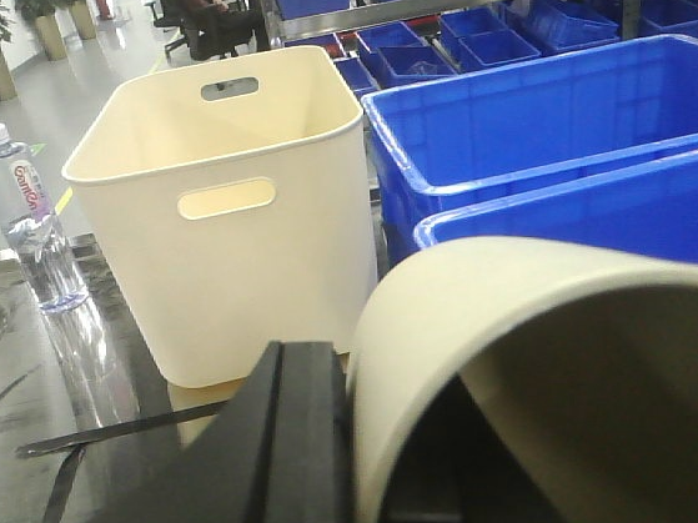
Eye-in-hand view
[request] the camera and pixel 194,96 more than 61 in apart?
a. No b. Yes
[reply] a. No
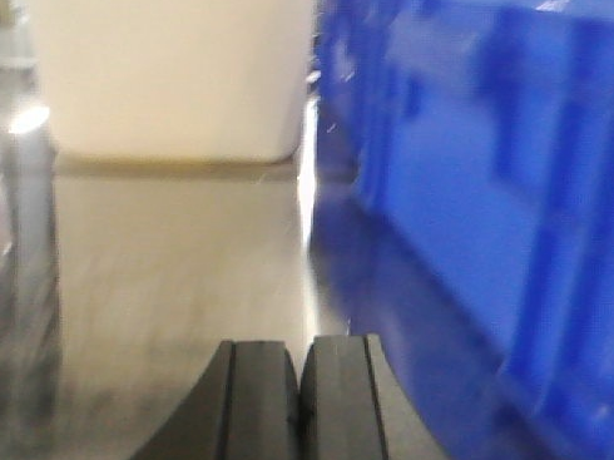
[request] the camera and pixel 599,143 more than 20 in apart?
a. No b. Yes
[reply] a. No
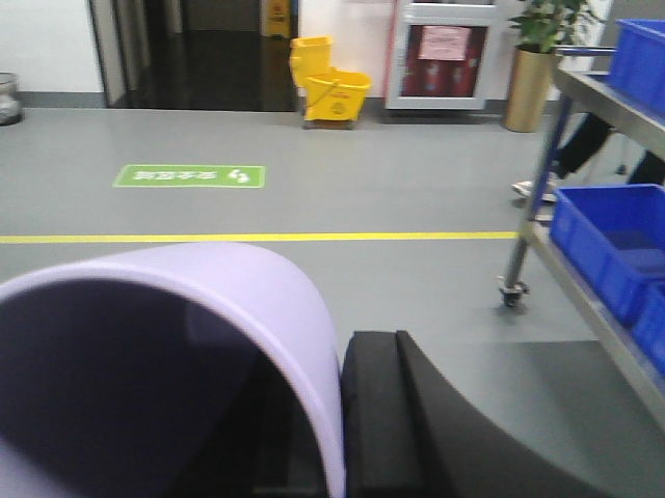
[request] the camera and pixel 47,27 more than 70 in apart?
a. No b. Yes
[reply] b. Yes
